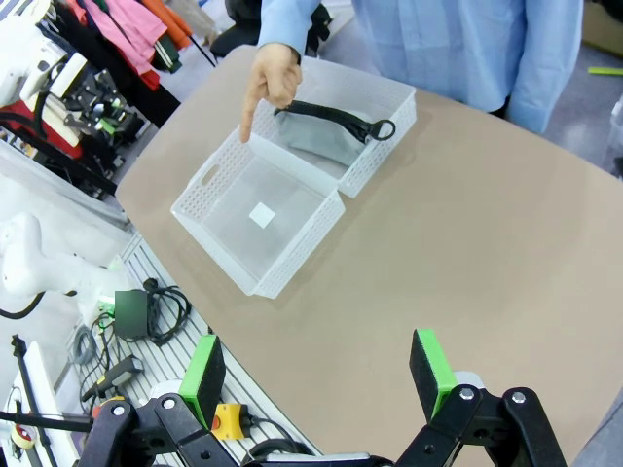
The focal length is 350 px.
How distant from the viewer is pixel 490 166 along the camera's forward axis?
505 mm

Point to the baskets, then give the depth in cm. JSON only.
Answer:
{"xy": [209, 177], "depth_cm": 72.6}

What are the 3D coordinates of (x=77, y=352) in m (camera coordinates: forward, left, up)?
(0.933, 0.764, -0.366)

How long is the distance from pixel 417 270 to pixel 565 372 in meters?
0.260

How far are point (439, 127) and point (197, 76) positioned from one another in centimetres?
268.4

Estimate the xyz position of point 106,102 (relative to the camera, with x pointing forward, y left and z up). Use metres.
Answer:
(0.559, 0.391, 0.262)

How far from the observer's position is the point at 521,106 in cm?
51.7

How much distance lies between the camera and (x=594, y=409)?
12.31 inches

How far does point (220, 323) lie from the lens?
0.604 metres

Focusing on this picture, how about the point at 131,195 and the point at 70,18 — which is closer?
the point at 131,195

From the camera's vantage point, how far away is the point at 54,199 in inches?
59.75

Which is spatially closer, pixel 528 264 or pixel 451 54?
pixel 528 264

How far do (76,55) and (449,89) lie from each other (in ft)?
2.172

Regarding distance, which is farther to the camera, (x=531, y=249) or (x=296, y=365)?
(x=296, y=365)

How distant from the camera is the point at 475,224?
19.06 inches

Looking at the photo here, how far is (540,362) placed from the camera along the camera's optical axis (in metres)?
0.374

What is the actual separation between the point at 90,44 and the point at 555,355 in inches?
82.81

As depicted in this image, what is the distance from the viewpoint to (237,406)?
63.5cm
